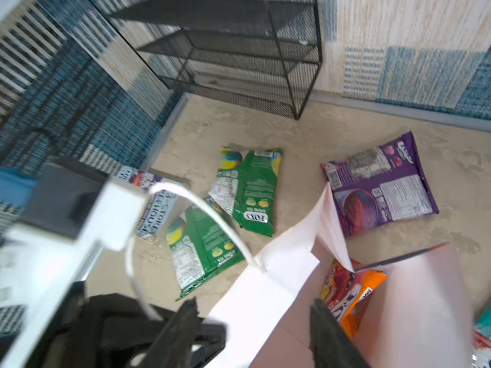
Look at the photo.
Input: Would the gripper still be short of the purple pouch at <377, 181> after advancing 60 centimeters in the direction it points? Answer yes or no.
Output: no
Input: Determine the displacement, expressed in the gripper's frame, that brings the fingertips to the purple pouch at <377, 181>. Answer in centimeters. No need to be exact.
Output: Move 21 centimeters to the right, 9 centimeters down and 29 centimeters forward.
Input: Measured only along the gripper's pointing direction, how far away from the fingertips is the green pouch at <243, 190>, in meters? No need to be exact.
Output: 0.34 meters in the pointing direction.
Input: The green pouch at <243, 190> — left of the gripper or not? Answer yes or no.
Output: yes
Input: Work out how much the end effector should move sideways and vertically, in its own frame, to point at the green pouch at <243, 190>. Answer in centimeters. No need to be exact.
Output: The in-plane displacement from the gripper axis to the green pouch at <243, 190> amounts to 1 centimeter to the left and 14 centimeters down.
